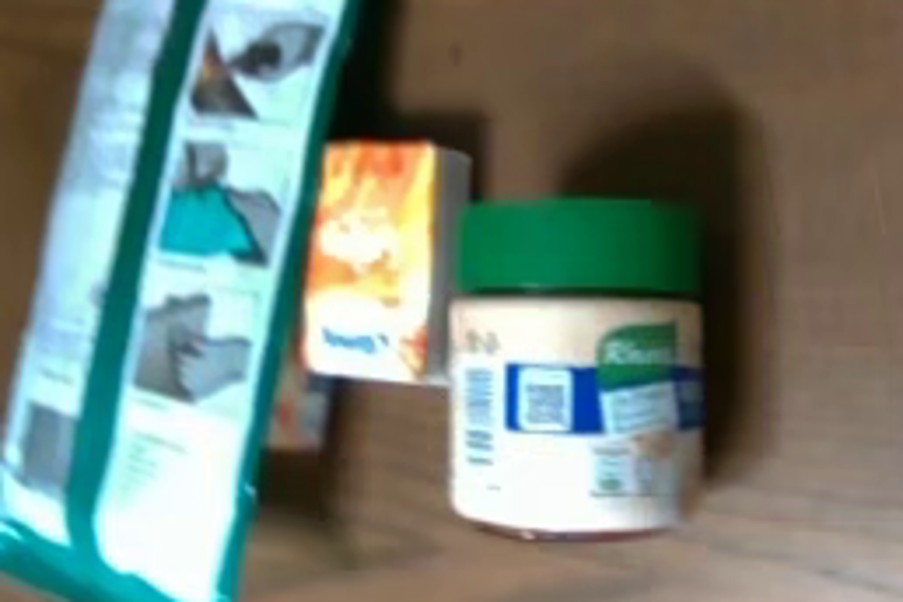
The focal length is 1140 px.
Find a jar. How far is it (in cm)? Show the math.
Pixel: (575, 362)
Opposite edges: (575, 201), (575, 537)
Size in pixels = 537 - 201 = 336 px
True size ~ 8.1 cm
Depth = focal length * true size / size in pixels = 1140 * 8.1 / 336 = 27.5 cm
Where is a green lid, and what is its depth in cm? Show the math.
Pixel: (544, 246)
Opposite edges: (460, 245), (698, 249)
Size in pixels = sqrt((698 - 460)**2 + (249 - 245)**2) = 238 px
True size ~ 6.1 cm
Depth = focal length * true size / size in pixels = 1140 * 6.1 / 238 = 29.2 cm
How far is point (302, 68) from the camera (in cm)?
36.8
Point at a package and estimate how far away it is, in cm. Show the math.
Pixel: (393, 183)
Opposite edges: (368, 380), (399, 144)
Size in pixels = sqrt((399 - 368)**2 + (380 - 144)**2) = 238 px
True size ~ 7.4 cm
Depth = focal length * true size / size in pixels = 1140 * 7.4 / 238 = 35.4 cm
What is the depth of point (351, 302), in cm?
35.7
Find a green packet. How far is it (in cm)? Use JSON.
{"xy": [124, 484], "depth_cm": 38.0}
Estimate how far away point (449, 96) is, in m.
0.37
